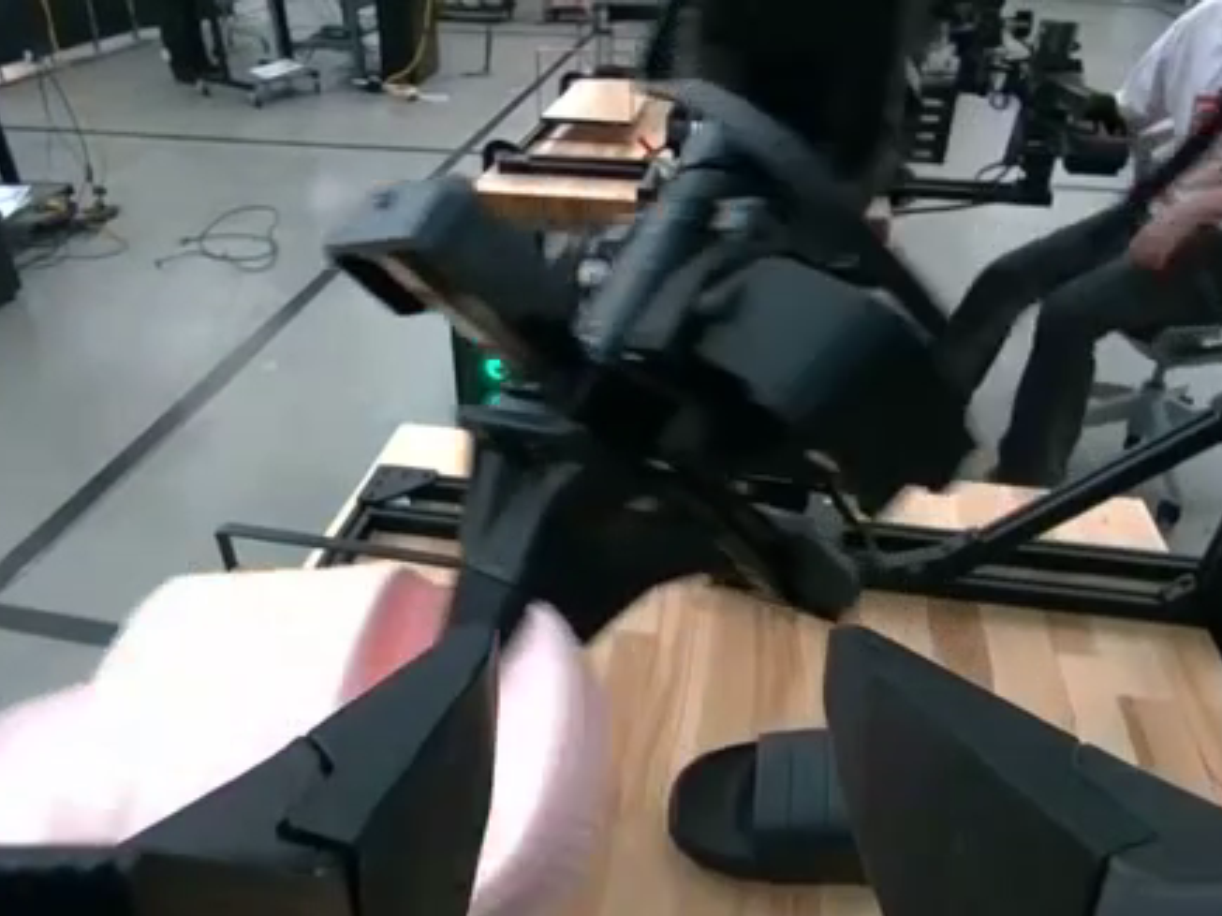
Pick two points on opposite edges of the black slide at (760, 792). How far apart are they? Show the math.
Real size ≈ 8.5 cm
Opposite edges: (755, 743), (769, 880)
Size in the image = √((769 - 755)² + (880 - 743)²) = 138 px
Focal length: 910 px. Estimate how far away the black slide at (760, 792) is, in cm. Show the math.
Distance from the camera = focal length · real size / size in the image = 910 · 8.5 / 138 = 56.1 cm
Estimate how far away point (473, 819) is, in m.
0.09
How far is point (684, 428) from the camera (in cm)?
22.0
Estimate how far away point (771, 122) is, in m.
0.22
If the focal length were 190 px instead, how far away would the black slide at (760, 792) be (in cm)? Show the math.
Distance from the camera = focal length · real size / size in the image = 190 · 8.5 / 138 = 11.7 cm
